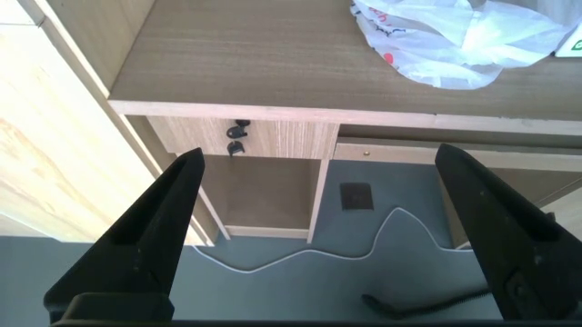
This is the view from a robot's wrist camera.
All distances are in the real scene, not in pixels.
The estimated distance from the spot at (x=561, y=198) to the spot at (x=177, y=57) is 31.6 inches.
From where the picture was taken, the spot at (x=469, y=203) is about 4.2 inches away.
From the look of it, the spot at (x=382, y=34) is 17.0 inches from the camera.
The z-distance from the camera to the spot at (x=14, y=52) is 12.9 inches.
The distance from the camera to the spot at (x=513, y=205) comes out to 3.6 inches.
In this image, the depth of the spot at (x=177, y=57) is roughly 17.4 inches.
